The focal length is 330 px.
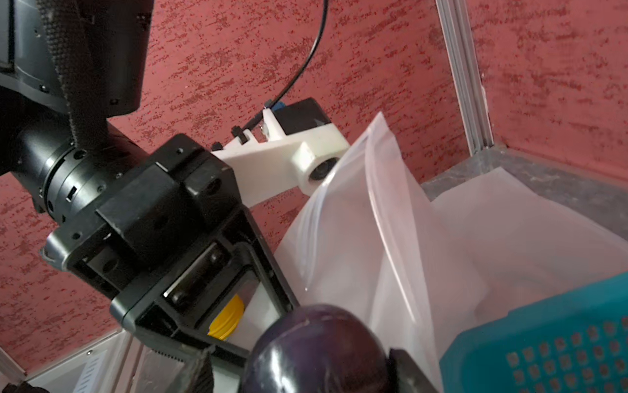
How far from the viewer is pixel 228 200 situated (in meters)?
0.14

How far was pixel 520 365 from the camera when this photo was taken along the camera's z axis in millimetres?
237

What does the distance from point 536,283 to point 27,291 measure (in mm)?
796

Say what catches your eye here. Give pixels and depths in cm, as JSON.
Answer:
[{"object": "eggplant", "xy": [313, 384], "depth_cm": 7.5}]

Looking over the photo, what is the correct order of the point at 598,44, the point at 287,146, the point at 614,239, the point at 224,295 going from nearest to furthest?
the point at 224,295 < the point at 287,146 < the point at 614,239 < the point at 598,44

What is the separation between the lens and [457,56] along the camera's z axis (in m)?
0.63

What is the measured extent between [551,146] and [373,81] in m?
0.31

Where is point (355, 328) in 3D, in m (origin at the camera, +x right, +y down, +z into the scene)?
(0.010, 0.031, 0.085)

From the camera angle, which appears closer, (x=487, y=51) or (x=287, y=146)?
(x=287, y=146)

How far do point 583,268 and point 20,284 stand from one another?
0.85 meters

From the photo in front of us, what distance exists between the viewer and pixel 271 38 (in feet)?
1.80

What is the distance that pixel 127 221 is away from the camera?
0.386 feet

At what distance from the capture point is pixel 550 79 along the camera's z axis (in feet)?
1.66

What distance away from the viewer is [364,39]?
0.59 m

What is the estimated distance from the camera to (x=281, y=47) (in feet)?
1.83

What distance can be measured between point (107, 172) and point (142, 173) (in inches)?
1.69

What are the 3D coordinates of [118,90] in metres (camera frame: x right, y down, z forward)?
(-0.099, -0.050, 0.161)
